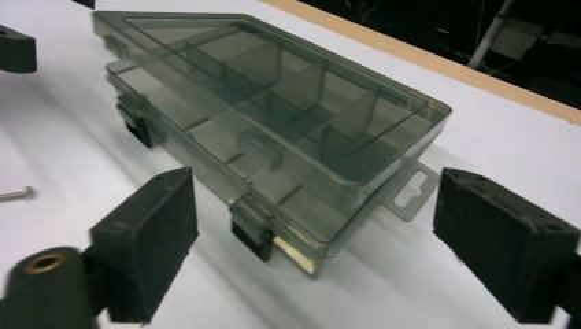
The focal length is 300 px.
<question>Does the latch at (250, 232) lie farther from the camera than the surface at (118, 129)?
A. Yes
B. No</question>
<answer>B</answer>
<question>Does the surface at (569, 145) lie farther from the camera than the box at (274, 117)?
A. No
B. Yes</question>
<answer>B</answer>
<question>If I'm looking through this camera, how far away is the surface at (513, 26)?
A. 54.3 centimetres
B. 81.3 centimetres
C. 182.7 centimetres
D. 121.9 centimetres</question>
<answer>D</answer>
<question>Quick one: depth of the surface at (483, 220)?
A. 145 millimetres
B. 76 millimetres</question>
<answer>B</answer>
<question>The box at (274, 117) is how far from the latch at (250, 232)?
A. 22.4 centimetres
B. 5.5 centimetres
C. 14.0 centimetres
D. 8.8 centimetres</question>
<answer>D</answer>
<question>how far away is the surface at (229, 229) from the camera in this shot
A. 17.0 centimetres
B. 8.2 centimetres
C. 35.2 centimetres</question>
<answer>A</answer>
